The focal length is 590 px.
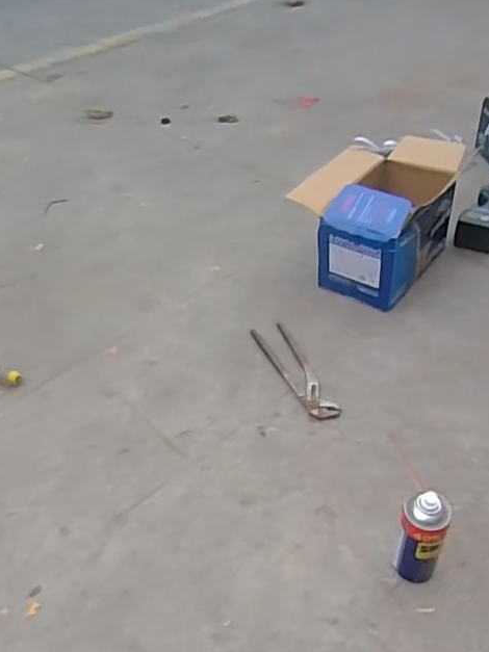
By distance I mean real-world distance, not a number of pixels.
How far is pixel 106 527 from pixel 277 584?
0.311 m

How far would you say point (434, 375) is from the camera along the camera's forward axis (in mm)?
1234

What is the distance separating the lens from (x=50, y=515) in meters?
1.020

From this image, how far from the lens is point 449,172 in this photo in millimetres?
1411

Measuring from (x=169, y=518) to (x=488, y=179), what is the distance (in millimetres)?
1488

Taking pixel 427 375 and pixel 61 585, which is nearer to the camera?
pixel 61 585

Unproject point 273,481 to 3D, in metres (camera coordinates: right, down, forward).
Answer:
(0.051, 0.281, 1.046)

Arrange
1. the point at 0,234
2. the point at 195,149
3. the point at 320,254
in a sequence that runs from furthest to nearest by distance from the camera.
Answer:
1. the point at 195,149
2. the point at 0,234
3. the point at 320,254

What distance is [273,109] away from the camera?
241.2 cm

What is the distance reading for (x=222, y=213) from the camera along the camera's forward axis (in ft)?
5.819

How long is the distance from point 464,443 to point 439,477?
142mm

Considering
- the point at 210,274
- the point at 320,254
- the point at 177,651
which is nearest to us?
the point at 177,651

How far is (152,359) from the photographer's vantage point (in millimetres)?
1279

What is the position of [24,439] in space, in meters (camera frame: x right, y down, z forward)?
(-0.442, 0.228, 1.161)

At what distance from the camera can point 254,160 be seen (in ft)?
6.891

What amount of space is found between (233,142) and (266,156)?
0.707ft

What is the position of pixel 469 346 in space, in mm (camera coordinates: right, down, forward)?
(489, 46, 1281)

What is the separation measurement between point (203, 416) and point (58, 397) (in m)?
0.327

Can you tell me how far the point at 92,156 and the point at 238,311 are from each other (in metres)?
1.122

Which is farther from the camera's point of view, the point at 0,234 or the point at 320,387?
the point at 0,234

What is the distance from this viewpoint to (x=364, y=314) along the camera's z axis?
4.744 ft

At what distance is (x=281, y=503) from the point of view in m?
1.017

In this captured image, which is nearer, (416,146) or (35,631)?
(35,631)
